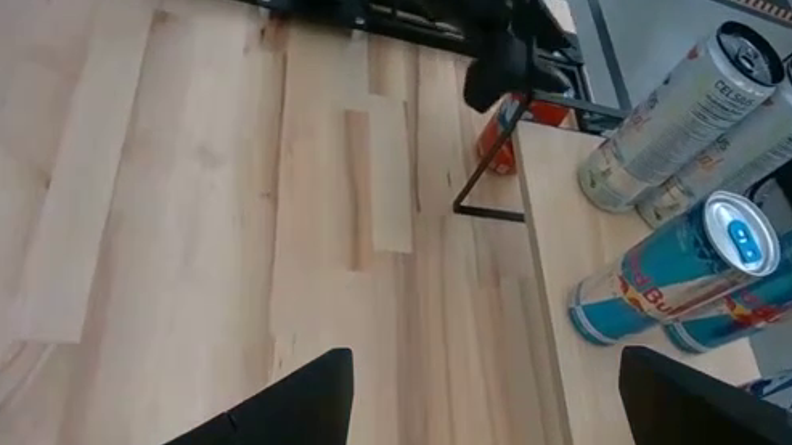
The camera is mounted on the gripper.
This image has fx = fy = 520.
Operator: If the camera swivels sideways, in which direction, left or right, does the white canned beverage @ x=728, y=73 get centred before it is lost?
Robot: right
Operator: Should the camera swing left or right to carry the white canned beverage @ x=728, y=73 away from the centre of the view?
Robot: left
